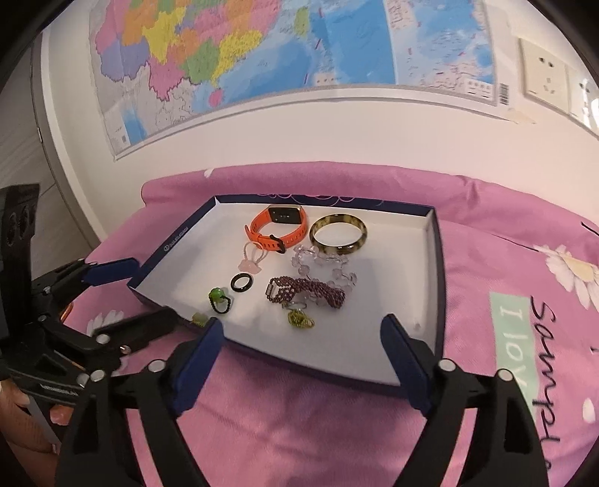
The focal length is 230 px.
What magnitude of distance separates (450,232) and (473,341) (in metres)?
0.13

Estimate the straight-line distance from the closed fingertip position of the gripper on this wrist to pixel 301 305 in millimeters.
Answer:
61

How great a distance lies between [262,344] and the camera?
0.17 m

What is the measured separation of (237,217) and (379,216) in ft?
0.62

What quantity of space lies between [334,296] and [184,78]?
0.43 metres

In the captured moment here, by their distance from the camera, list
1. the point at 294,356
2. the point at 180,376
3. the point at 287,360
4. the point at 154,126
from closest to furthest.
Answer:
the point at 180,376 → the point at 287,360 → the point at 294,356 → the point at 154,126

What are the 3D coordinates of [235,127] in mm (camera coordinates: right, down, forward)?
(-108, -218, 325)

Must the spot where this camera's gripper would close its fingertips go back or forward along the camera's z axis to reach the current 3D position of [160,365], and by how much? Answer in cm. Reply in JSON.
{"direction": "back", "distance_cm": 6.4}

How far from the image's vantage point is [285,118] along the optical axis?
28.9 centimetres

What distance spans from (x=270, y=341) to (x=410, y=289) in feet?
0.41

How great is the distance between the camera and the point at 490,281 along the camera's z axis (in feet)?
0.54

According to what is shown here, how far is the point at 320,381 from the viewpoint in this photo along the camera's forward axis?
14.2cm

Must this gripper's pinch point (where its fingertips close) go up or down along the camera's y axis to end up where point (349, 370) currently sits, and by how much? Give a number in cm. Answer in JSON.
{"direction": "down", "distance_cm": 4.0}

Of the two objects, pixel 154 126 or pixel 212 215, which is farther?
pixel 154 126

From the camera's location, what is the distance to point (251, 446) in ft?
0.37

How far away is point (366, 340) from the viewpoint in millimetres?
158

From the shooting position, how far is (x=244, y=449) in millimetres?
110

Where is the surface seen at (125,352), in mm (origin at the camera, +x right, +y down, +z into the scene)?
(-90, 48, 86)

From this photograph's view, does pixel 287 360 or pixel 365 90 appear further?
pixel 365 90

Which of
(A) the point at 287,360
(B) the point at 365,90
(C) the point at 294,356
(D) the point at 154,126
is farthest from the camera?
(D) the point at 154,126

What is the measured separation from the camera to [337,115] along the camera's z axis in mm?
261

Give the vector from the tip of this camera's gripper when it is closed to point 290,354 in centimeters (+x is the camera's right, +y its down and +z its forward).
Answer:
(-0.9, 3.4, 3.1)

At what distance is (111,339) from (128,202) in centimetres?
80.4

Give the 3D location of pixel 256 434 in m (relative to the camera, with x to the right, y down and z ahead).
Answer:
(-0.030, 0.116, 0.119)

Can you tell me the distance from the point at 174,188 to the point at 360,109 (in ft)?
1.35

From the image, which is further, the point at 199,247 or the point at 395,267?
the point at 199,247

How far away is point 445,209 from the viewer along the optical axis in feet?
0.84
